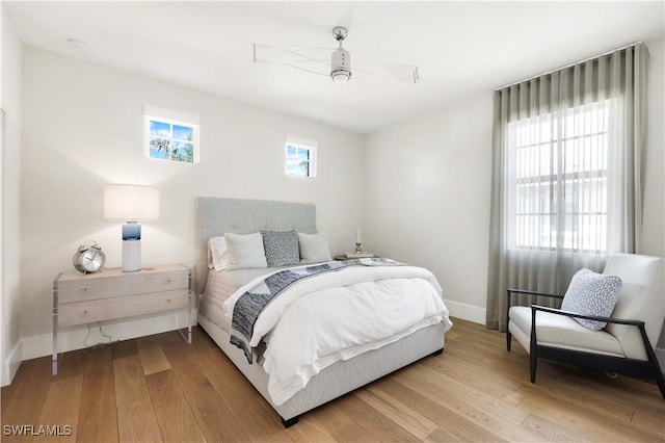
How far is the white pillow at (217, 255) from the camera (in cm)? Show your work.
Endpoints: (217, 236), (218, 270)
Real size ≈ 37.0 cm
Size in pixels = sqrt((218 - 217)^2 + (270 - 236)^2) = 34 px
Focal length ≈ 290 px
Depth = focal length * real size / size in pixels = 290 * 37.0 / 34 = 315.6 cm
